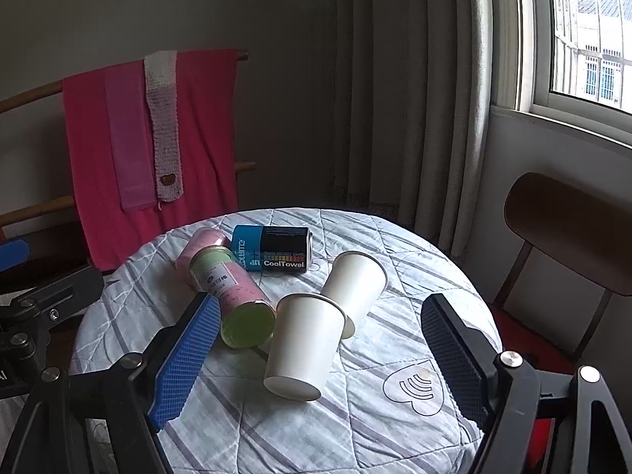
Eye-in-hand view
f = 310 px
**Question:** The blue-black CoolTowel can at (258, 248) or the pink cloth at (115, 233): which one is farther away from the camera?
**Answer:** the pink cloth

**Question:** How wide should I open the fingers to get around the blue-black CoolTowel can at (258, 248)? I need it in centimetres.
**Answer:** 6.1 centimetres

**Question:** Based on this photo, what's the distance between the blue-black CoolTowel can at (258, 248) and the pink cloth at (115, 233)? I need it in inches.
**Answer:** 36.3 inches

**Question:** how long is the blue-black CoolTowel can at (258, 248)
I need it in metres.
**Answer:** 0.109 metres

